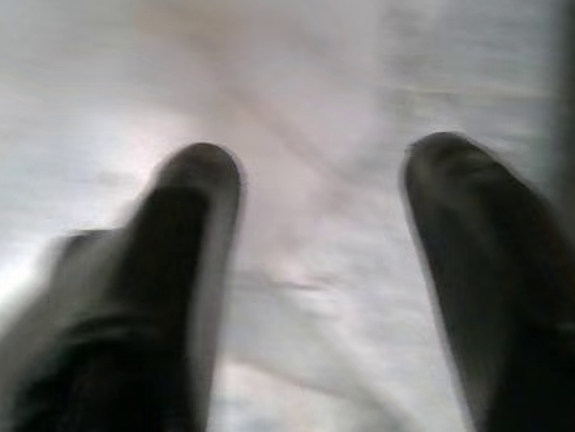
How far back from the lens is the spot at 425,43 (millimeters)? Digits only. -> 721
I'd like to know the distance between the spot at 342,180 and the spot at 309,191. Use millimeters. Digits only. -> 47
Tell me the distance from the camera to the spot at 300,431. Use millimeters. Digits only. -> 740
